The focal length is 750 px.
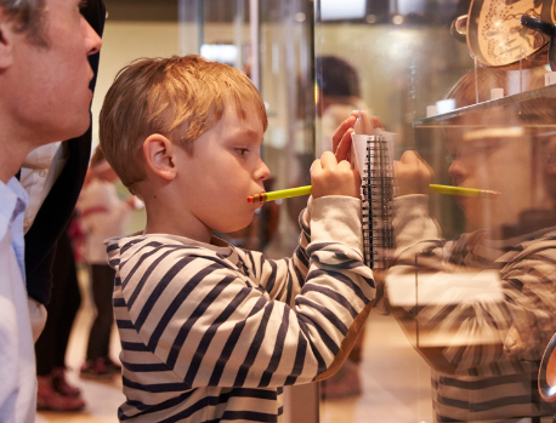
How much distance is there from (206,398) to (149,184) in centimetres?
30

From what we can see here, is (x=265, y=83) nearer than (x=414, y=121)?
No

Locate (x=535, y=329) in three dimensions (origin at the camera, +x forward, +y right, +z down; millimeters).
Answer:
(845, 295, 135)

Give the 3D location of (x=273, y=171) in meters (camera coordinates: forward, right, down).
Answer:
(3.89, -0.02, -0.21)

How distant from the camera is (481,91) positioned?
0.94 metres

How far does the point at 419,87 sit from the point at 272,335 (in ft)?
1.45

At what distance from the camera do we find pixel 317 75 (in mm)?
1222

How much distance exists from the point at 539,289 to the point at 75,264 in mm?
3218

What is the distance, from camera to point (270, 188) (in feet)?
12.1

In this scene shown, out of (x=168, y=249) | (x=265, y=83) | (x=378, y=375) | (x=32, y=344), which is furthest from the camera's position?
(x=265, y=83)

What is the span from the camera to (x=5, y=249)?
2.40ft

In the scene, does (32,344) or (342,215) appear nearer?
(32,344)

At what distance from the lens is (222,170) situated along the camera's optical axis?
102 centimetres

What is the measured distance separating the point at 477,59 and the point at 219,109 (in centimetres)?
36

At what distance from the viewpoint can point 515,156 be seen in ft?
2.85

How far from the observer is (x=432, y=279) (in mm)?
1079

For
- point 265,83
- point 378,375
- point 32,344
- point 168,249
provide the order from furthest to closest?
point 265,83 > point 378,375 > point 168,249 > point 32,344

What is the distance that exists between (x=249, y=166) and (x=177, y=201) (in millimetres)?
107

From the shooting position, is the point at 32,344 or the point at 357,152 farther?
the point at 357,152

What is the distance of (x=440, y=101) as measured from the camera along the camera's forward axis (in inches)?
40.9

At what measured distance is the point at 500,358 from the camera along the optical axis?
0.94m

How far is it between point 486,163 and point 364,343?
590 mm

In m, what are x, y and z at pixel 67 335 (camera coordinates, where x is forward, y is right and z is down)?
(3.67, -0.96, 0.57)
